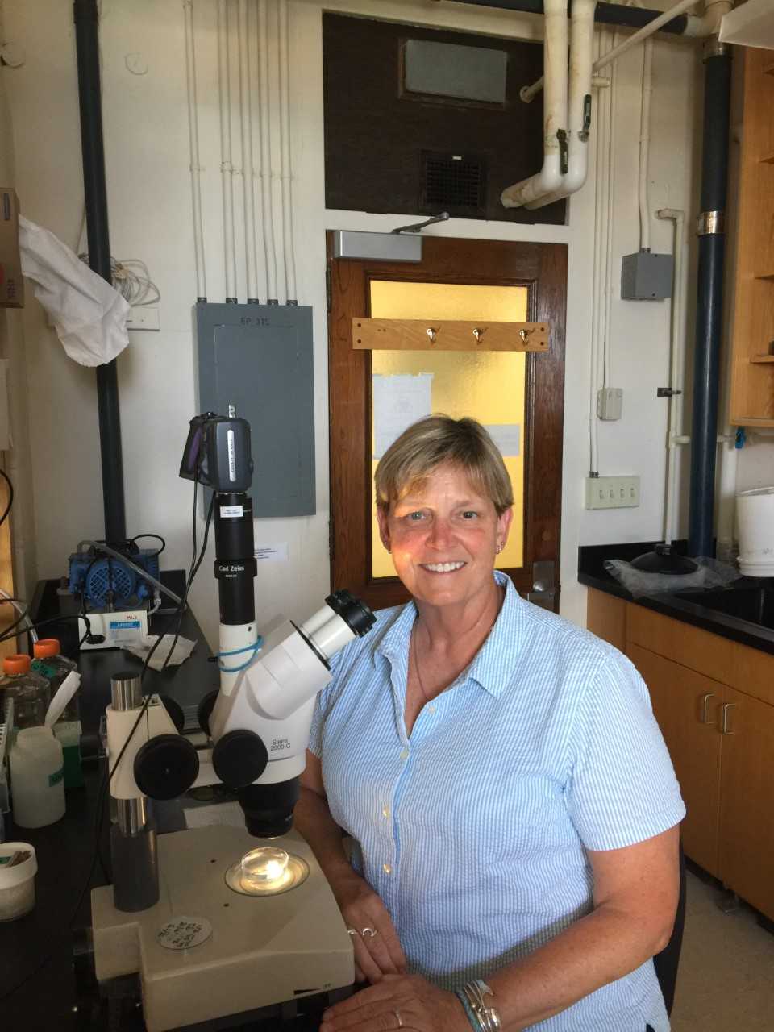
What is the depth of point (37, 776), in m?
1.196
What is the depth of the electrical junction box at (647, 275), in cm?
292.8
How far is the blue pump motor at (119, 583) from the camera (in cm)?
210.2
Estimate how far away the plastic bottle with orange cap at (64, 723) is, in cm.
144.2
